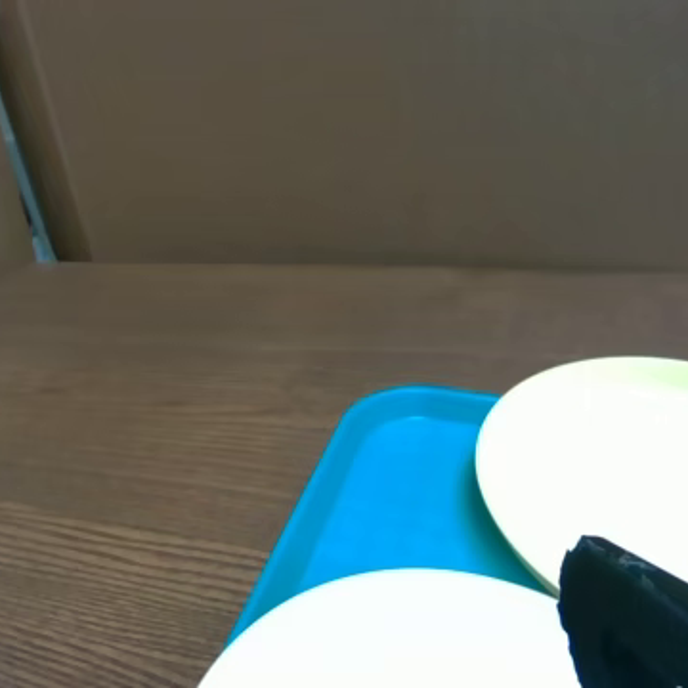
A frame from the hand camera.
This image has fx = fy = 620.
With respect to the gripper tips, the lateral displacement of the white plate near [408, 627] is 57 millimetres right.
With respect to the gripper tips, the lateral displacement of the tray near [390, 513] is 66 millimetres right.
The approach depth from the fingertips to the tray is about 181 millimetres.
The approach-axis offset between the TCP and the white plate near [408, 627] is 101 millimetres.
To line up on the white plate near [408, 627], the camera view shows the gripper should go down.
